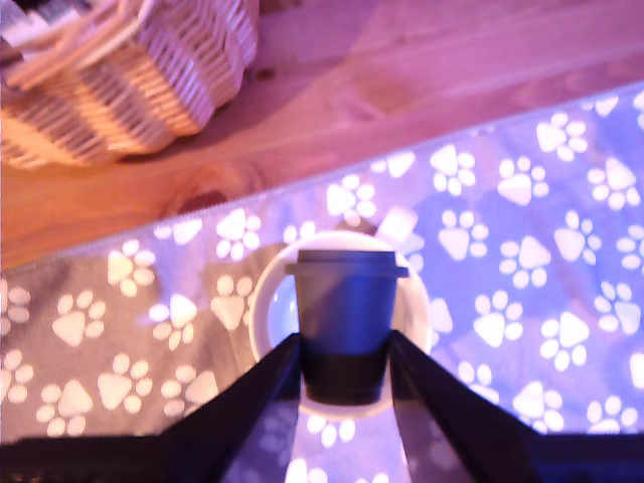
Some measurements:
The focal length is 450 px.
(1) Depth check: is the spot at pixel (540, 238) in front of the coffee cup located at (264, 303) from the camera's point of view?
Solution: no
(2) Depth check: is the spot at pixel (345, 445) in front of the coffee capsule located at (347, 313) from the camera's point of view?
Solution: no
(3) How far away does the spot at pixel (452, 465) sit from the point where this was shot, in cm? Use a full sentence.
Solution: From where the picture was taken, the spot at pixel (452, 465) is about 7.5 cm away.
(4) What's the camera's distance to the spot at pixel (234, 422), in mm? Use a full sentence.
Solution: From the lens, the spot at pixel (234, 422) is about 81 mm away.
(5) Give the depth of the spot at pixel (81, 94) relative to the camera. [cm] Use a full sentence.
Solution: The z-distance from the camera to the spot at pixel (81, 94) is 20.0 cm.
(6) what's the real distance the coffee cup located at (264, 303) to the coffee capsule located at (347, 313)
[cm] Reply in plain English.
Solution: Straight-line distance, the coffee cup located at (264, 303) to the coffee capsule located at (347, 313): 9.7 cm.
